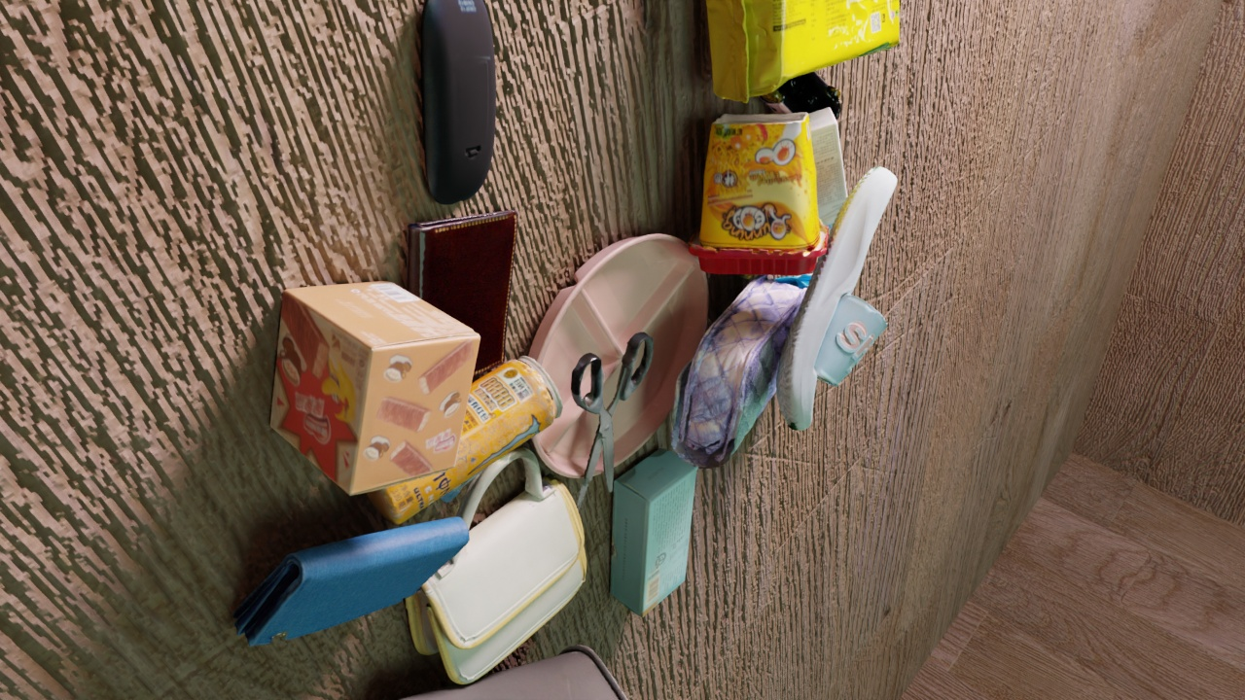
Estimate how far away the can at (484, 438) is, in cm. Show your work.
Edge pixels: (375, 507), (549, 375)
True size ≈ 15.6 cm
Apparent size = √((549 - 375)² + (507 - 375)²) = 218 px
Focal length ≈ 890 px
Depth = focal length × true size / apparent size = 890 × 15.6 / 218 = 63.7 cm
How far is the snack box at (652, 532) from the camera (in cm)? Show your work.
Edge pixels: (658, 450), (642, 615)
True size ≈ 17.5 cm
Apparent size = √((658 - 642)² + (615 - 450)²) = 166 px
Depth = focal length × true size / apparent size = 890 × 17.5 / 166 = 93.8 cm
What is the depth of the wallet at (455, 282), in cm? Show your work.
Edge pixels: (483, 214), (478, 374)
True size ≈ 11.3 cm
Apparent size = √((483 - 478)² + (374 - 214)²) = 160 px
Depth = focal length × true size / apparent size = 890 × 11.3 / 160 = 62.9 cm
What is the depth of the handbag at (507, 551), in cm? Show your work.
Edge pixels: (414, 647), (570, 492)
True size ≈ 18.4 cm
Apparent size = √((570 - 414)² + (647 - 492)²) = 220 px
Depth = focal length × true size / apparent size = 890 × 18.4 / 220 = 74.4 cm
